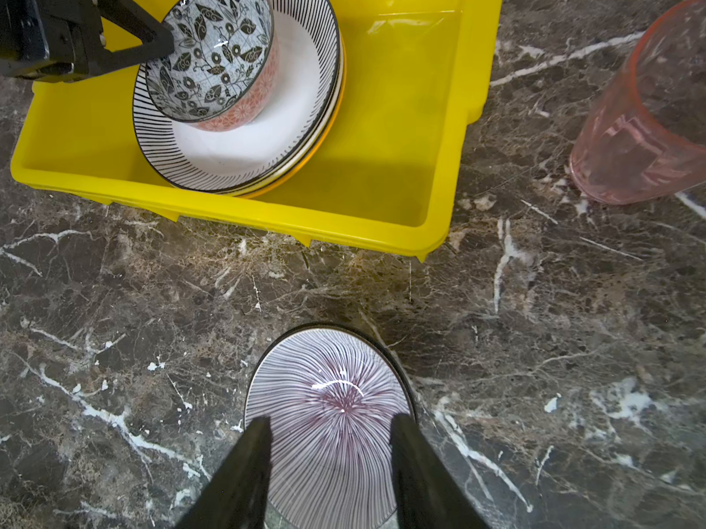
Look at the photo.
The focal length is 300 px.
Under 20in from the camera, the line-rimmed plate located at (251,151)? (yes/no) yes
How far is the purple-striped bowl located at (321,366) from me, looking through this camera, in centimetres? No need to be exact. approximately 21cm
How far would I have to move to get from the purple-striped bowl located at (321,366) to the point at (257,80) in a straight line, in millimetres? approximately 200mm
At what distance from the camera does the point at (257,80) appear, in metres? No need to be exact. approximately 0.21m
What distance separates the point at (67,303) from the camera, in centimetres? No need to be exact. approximately 32cm
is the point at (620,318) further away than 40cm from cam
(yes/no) no
